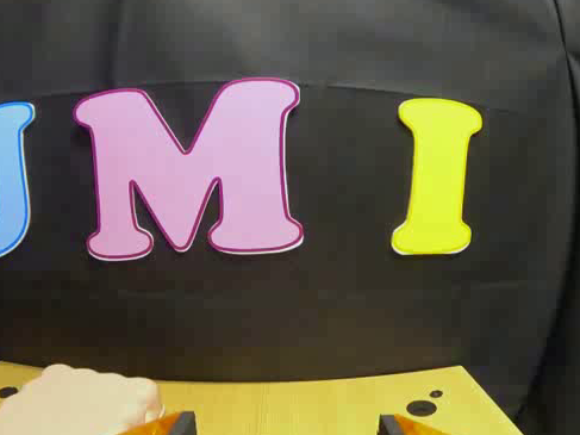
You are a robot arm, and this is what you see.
The distance from the camera to point (231, 330) comes out to 65 cm.
Of the two, point (517, 216) and point (33, 50), the one nearest the camera is point (33, 50).
In this image, the depth of point (512, 54) is roughly 61 cm.
